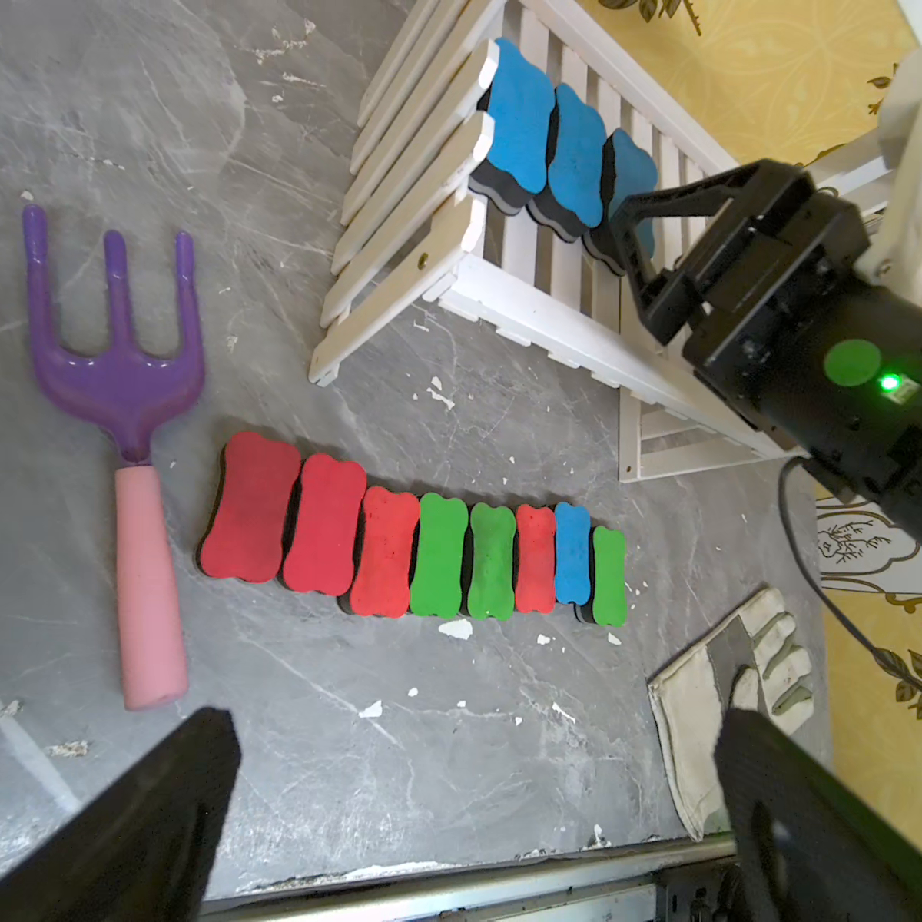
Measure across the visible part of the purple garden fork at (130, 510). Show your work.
Physical span ≈ 20.9 cm
Edge pixels: (106, 232), (147, 707)
Apparent span = √((147 - 106)² + (707 - 232)²) = 477 px
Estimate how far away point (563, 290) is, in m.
0.262
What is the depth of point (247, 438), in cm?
27.3
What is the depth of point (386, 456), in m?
0.337
